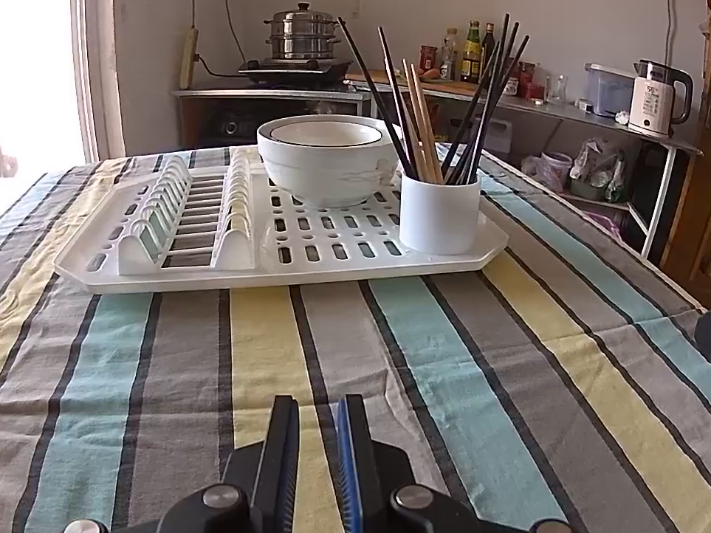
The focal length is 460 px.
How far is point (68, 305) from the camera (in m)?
0.315
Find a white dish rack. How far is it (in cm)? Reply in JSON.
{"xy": [170, 229], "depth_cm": 40.8}
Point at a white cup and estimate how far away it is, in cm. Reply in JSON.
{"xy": [440, 216], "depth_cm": 35.2}
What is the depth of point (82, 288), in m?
0.334
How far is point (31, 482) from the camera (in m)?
0.180
